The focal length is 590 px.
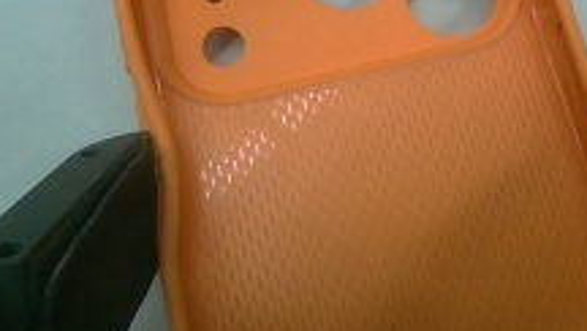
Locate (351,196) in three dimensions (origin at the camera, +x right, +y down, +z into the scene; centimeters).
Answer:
(0.9, 0.5, 9.1)

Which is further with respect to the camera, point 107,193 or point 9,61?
point 9,61

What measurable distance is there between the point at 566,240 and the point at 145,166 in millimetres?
63

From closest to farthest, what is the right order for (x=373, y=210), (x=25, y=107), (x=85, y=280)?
(x=85, y=280), (x=373, y=210), (x=25, y=107)

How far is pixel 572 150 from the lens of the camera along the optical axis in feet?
0.290

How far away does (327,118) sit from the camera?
94mm

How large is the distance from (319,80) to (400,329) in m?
0.040

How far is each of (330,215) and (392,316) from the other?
1.7 centimetres

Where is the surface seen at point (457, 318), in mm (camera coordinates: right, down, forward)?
(24, 23, 87)

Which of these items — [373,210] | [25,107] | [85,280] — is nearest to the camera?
[85,280]

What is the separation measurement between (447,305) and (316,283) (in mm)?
20

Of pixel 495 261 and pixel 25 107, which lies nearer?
pixel 495 261

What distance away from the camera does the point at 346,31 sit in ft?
0.318

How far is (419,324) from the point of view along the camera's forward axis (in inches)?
3.43

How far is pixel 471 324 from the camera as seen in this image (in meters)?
0.087

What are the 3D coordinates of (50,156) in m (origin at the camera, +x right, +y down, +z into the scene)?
(-0.045, -0.002, 0.114)

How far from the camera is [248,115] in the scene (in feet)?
0.311

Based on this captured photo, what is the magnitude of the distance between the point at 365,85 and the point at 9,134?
0.069m

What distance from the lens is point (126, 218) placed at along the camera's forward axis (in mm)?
80

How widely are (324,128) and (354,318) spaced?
29mm

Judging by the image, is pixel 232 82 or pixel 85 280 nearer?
pixel 85 280

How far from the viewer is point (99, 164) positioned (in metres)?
0.081

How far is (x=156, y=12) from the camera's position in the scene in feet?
0.321
